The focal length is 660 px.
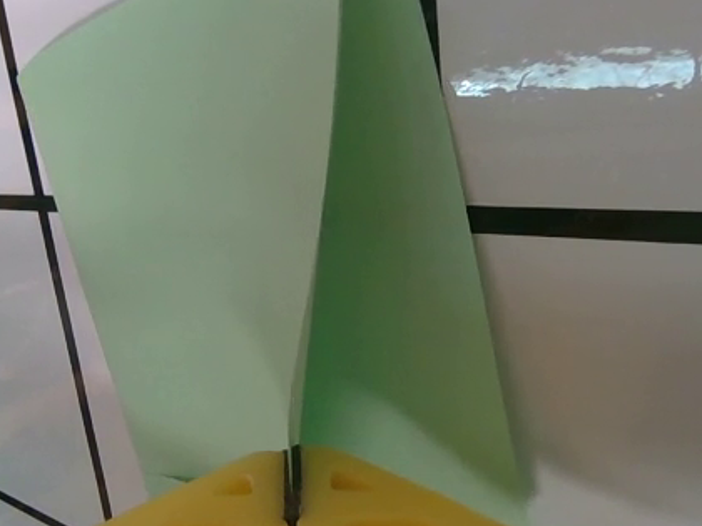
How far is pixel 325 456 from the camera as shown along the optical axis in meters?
0.086

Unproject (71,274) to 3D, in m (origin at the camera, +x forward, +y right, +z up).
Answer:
(0.151, -0.067, -0.003)

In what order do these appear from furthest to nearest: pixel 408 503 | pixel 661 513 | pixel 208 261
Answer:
1. pixel 208 261
2. pixel 661 513
3. pixel 408 503

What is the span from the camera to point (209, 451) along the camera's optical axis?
14.2cm

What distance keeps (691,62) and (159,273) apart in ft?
0.326

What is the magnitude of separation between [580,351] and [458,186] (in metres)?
0.028

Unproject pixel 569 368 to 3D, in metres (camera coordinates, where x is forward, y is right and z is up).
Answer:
(0.096, 0.030, -0.015)

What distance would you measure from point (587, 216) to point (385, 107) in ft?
0.104

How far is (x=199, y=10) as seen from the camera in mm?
109

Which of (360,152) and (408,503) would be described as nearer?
(408,503)

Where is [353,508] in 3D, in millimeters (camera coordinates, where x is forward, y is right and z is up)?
(74, 0, -27)

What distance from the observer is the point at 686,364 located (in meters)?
0.088

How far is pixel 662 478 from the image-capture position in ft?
0.309

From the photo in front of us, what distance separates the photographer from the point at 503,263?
96mm

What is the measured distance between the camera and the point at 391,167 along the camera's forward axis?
0.326 ft

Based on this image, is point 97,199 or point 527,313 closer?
point 527,313

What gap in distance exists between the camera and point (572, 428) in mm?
99

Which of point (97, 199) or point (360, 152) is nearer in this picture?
point (360, 152)

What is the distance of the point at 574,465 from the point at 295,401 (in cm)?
4.8

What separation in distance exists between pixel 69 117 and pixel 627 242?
0.362 ft

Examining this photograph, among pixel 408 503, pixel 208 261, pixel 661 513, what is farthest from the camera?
pixel 208 261

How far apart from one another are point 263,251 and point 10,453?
13.5 cm

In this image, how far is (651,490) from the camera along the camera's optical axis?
96mm
